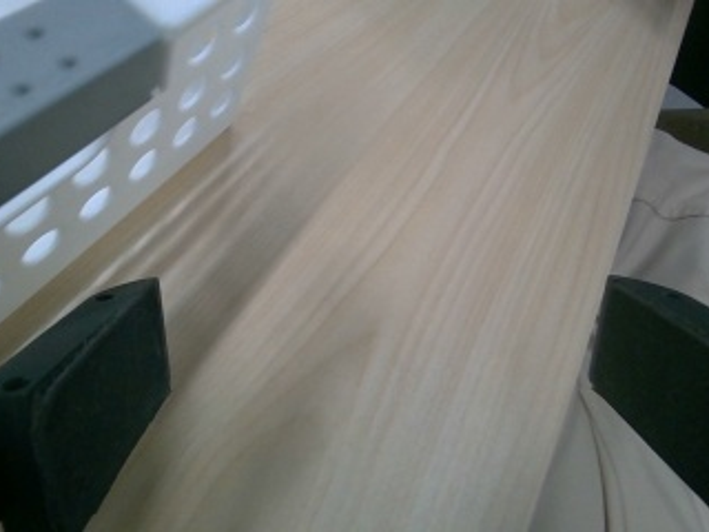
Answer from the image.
Is it the case that the basket wall at 74,200 is closer to the camera than pixel 134,240? Yes or no?
Yes
Along the optical axis, what's the offset from pixel 80,437 to pixel 499,176, in centimeters? Leave out the unit.
13.5
What's the camera's distance to pixel 492,484, in centimeters? Leave out the unit.
14.4
Next: pixel 541,103 or pixel 442,504, which is closer to the camera?
pixel 442,504
